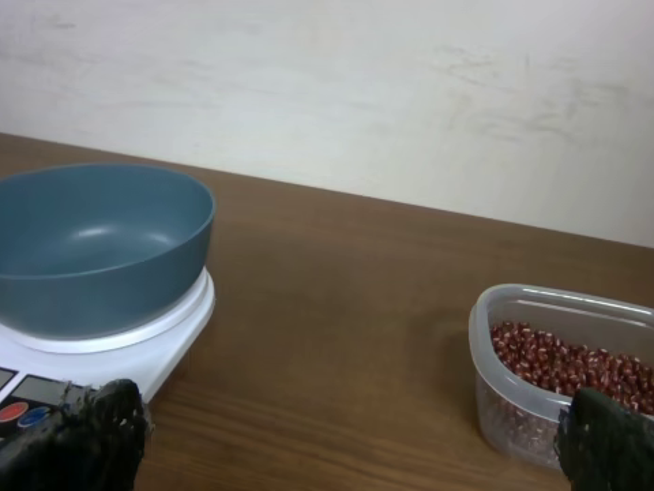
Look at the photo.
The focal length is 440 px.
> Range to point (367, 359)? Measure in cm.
about 35.0 cm
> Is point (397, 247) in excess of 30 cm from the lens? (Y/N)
Y
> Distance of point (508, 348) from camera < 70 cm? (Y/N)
Y
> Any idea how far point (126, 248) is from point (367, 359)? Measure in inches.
about 8.7 in
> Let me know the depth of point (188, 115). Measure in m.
about 0.644 m
